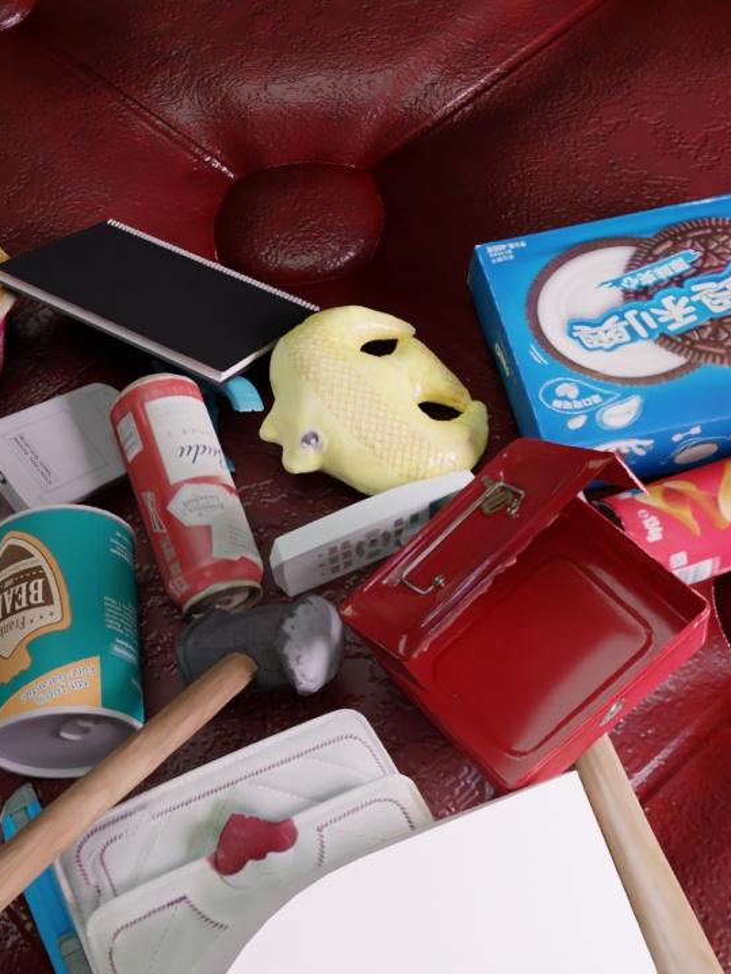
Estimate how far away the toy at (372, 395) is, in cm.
87.7
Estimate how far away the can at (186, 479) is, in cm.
84.4
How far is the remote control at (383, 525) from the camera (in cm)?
82.6
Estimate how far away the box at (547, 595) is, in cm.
69.8
